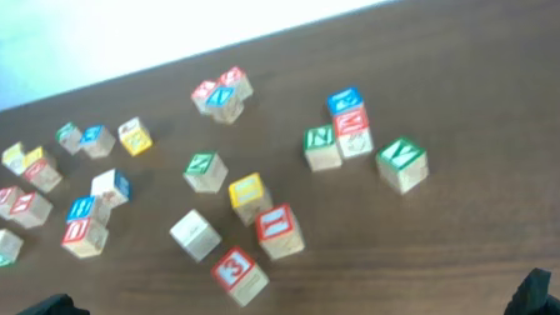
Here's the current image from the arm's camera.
Quick one: the spot at pixel [196, 134] nearer the lens than the spot at pixel [275, 313]? (Y/N)
N.
Less than 0.6 m from the camera: is that where the spot at pixel [480, 161] is? (Y/N)
Y.
Under 0.6 m from the camera, the spot at pixel [216, 259]? (Y/N)
Y.
Tell me the distance from the viewpoint to the spot at pixel [189, 199]. (in meters)
0.443 m.
How far apart are the spot at pixel [275, 313] and the spot at pixel [480, 161] in real space, point to point in meters?
0.215 m.
